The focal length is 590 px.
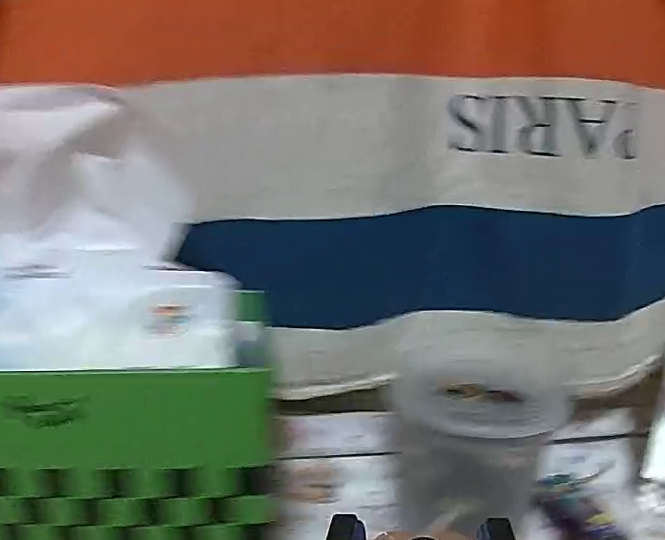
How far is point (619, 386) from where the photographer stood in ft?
1.13

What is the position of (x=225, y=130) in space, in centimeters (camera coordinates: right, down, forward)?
(-5.6, -7.4, 29.7)

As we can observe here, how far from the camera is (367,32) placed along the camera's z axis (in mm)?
297

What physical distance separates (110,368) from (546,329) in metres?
0.25

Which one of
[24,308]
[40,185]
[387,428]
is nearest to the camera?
[24,308]

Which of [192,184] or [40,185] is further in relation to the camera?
[192,184]

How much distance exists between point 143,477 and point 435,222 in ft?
0.72

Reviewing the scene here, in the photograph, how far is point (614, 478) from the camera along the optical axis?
1.229 feet

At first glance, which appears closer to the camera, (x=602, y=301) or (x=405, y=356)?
(x=602, y=301)

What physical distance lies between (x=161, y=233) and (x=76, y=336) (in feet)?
0.23

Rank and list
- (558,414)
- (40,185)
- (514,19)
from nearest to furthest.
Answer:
(40,185) < (558,414) < (514,19)

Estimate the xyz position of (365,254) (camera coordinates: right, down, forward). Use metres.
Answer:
(0.019, -0.009, 0.334)

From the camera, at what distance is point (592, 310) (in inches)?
12.75

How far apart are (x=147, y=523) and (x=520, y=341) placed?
0.778 ft

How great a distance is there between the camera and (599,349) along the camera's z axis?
12.99 inches

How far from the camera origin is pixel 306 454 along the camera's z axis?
362 mm

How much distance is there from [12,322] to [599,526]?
13.34 inches

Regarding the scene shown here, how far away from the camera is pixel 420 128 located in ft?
1.07

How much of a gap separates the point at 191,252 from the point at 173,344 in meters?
0.10

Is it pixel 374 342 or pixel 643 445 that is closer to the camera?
pixel 374 342

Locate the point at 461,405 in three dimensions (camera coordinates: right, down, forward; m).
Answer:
(0.061, 0.065, 0.270)

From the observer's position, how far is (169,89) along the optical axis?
285 millimetres

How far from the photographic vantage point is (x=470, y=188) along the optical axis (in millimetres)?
337
